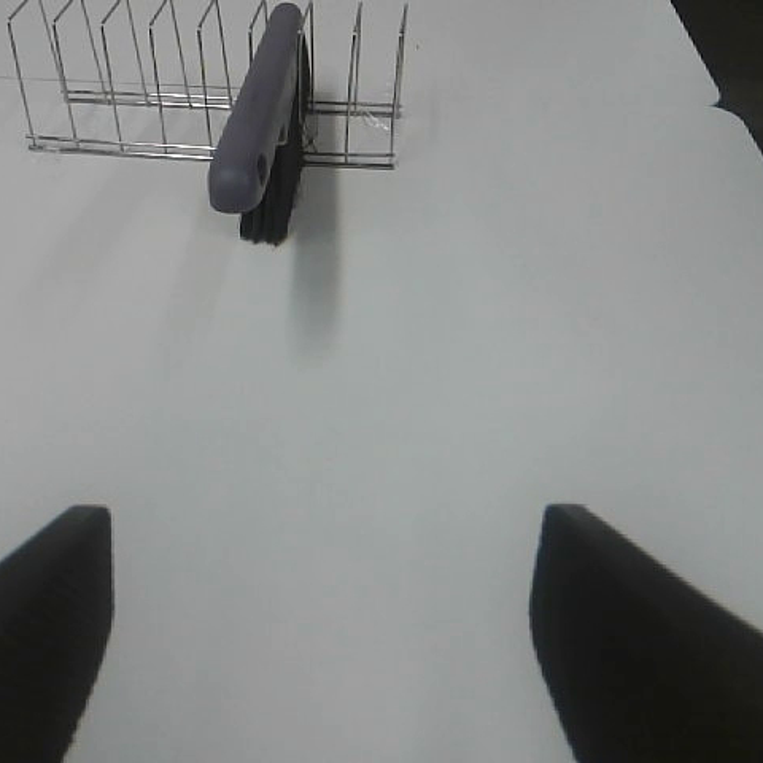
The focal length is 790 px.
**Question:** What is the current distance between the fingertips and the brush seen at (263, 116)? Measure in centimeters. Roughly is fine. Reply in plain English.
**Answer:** I estimate 37 cm.

